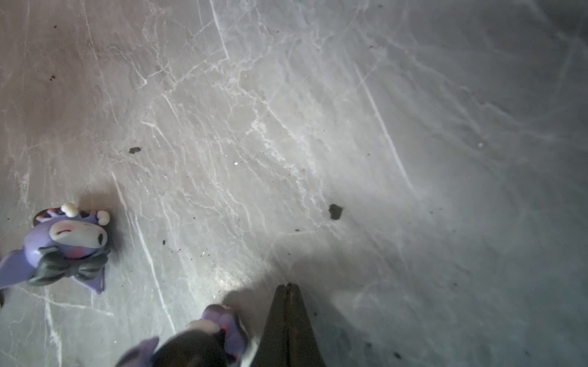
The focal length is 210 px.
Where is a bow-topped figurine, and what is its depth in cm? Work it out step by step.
Position in the image: (64, 250)
Edge pixels: (53, 282), (57, 208)
Span in pixels = sqrt((57 - 53)^2 + (282 - 208)^2) = 74 px
Actual span ≈ 4.1 cm
Distance = focal length * actual span / span in pixels = 210 * 4.1 / 74 = 11.6 cm
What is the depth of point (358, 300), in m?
0.092
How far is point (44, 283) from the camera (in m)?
0.111
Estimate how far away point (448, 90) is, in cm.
9.1
